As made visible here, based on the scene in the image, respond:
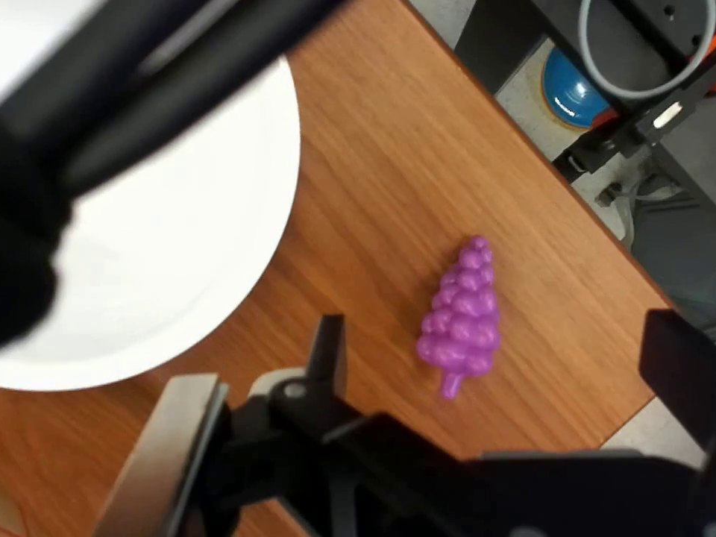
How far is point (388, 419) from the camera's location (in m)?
0.096

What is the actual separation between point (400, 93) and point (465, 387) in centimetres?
16.7

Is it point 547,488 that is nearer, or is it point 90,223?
point 547,488

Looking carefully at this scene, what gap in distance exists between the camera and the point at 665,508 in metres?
0.079

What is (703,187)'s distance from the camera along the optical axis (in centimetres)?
34.0

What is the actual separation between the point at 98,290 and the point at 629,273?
0.933ft

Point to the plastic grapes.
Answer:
[463,321]

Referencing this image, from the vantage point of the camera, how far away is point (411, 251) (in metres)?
0.303

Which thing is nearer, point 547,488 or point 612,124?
point 547,488

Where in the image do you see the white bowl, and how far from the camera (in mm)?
(177,260), 291 mm

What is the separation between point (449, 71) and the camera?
0.972 ft

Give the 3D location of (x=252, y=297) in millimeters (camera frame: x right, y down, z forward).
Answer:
(-58, 16, 308)

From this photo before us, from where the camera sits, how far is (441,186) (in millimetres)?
300

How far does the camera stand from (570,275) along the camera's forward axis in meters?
0.299

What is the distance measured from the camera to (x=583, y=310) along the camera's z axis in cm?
29.9

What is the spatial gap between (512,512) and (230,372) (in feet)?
0.846

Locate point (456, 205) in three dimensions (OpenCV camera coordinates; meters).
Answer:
(0.055, -0.035, 0.300)

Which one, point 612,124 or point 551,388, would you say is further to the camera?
point 612,124

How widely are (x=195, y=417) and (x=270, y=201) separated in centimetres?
14.7

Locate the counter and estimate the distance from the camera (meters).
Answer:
(379, 171), 0.301 meters
